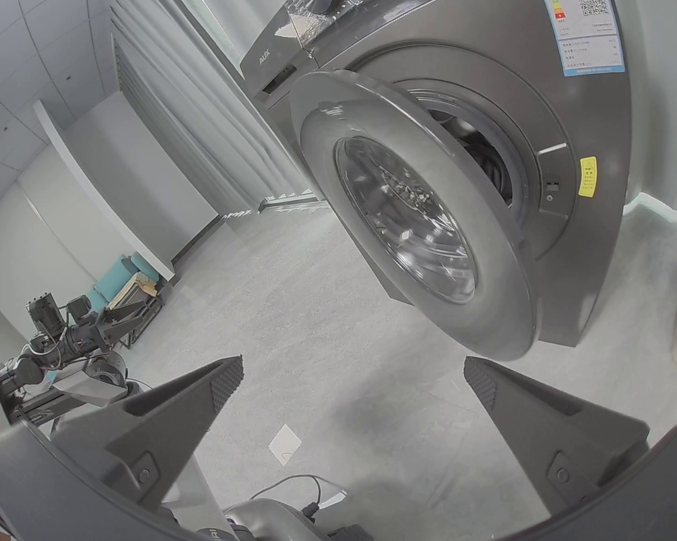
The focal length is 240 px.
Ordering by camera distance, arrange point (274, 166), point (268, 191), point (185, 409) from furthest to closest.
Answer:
point (268, 191), point (274, 166), point (185, 409)

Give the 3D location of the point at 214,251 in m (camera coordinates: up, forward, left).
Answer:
(0.191, 2.625, 1.452)

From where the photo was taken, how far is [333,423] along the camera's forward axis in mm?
656

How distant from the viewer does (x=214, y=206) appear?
11.716 feet

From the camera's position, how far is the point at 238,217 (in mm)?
3190

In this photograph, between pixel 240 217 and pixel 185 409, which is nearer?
pixel 185 409

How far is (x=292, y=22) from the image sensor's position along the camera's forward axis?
23.5 cm

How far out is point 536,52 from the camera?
124 millimetres

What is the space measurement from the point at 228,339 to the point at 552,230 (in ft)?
4.650

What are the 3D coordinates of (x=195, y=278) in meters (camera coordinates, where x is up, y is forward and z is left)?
(-0.112, 2.362, 1.533)

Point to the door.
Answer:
(412, 218)

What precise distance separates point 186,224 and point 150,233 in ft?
1.906

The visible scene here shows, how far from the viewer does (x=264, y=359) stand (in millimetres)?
994

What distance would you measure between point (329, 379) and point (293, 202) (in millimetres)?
1812

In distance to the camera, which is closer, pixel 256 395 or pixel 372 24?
pixel 372 24

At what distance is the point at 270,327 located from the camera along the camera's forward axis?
113.0cm

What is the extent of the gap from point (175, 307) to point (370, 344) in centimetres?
217.1

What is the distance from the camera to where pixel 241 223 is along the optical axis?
2.873m
